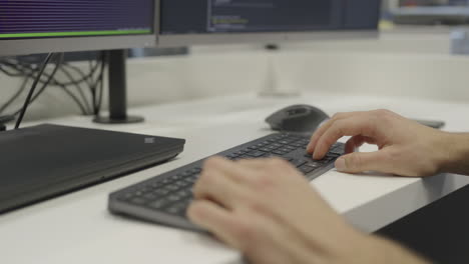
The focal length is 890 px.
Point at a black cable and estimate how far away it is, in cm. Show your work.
Location: (36, 82)
Edge pixels: (15, 128), (58, 53)
Apparent size = sqrt((58 - 15)**2 + (128 - 53)**2) = 86 px
Real size ~ 16.4 cm
Depth = focal length * real size / apparent size = 890 * 16.4 / 86 = 169.7 cm
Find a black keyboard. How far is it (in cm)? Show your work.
Location: (180, 180)
Edge pixels: (110, 210), (343, 144)
Apparent size = sqrt((343 - 110)**2 + (210 - 144)**2) = 242 px
Real size ~ 32.3 cm
Depth = focal length * real size / apparent size = 890 * 32.3 / 242 = 118.8 cm
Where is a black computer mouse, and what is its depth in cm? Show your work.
Location: (297, 119)
Edge pixels: (266, 121), (328, 116)
Apparent size = sqrt((328 - 266)**2 + (121 - 116)**2) = 62 px
Real size ~ 11.6 cm
Depth = focal length * real size / apparent size = 890 * 11.6 / 62 = 166.5 cm
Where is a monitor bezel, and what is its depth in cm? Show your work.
Location: (262, 37)
Edge pixels: (157, 41), (378, 33)
Apparent size = sqrt((378 - 157)**2 + (41 - 33)**2) = 221 px
Real size ~ 46.3 cm
Depth = focal length * real size / apparent size = 890 * 46.3 / 221 = 186.5 cm
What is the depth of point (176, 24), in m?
1.74
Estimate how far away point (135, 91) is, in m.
2.06
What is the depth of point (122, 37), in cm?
160.2
